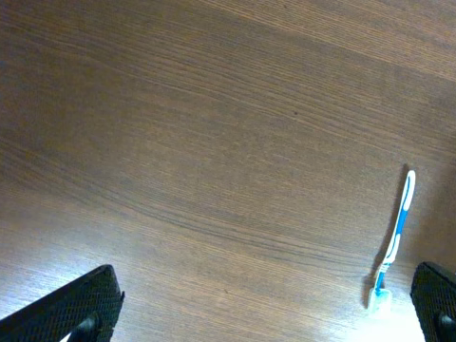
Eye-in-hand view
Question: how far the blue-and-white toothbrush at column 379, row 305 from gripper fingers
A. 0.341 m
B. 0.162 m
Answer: A

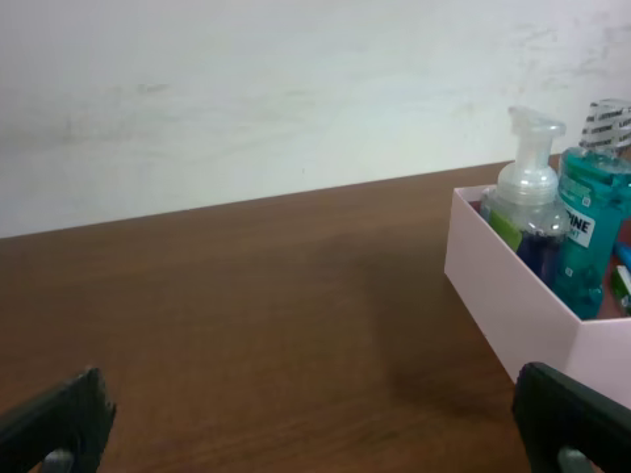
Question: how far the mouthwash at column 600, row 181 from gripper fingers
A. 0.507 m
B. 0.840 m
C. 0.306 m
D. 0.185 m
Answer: C

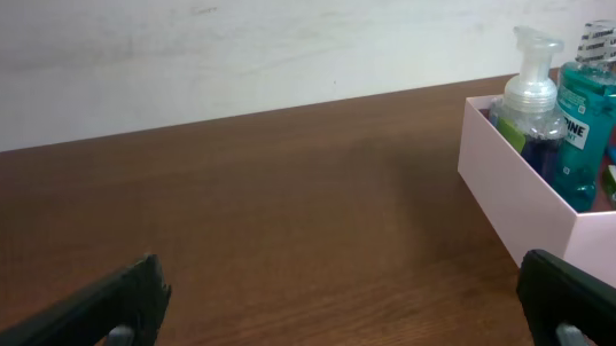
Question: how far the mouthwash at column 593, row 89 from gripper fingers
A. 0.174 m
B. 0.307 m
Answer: B

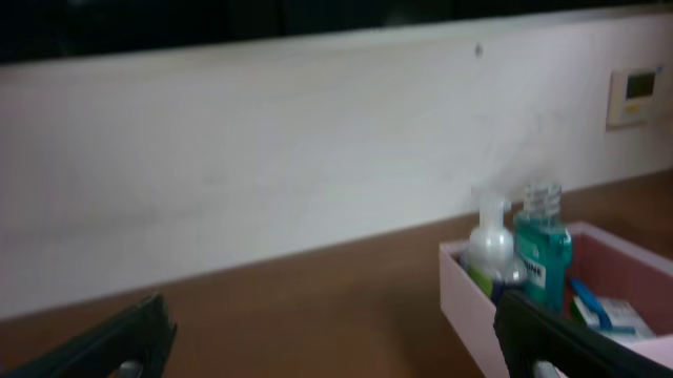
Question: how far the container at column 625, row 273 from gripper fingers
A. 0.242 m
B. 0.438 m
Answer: B

